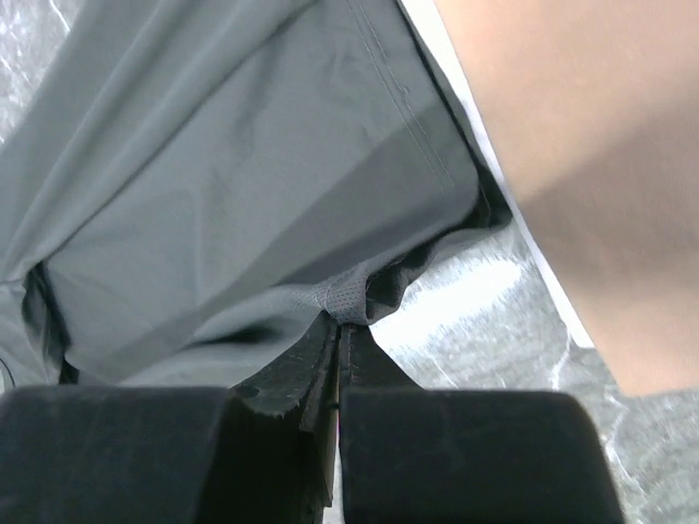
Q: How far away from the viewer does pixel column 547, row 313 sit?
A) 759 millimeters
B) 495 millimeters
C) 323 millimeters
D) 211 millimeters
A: D
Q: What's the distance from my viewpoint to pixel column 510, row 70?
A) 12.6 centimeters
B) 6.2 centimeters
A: A
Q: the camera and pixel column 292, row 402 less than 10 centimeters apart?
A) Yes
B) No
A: A
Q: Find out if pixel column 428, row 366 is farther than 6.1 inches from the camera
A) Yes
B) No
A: A
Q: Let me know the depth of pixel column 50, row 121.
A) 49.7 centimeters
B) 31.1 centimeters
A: B
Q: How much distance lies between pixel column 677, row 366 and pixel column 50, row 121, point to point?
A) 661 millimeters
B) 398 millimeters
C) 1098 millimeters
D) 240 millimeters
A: B
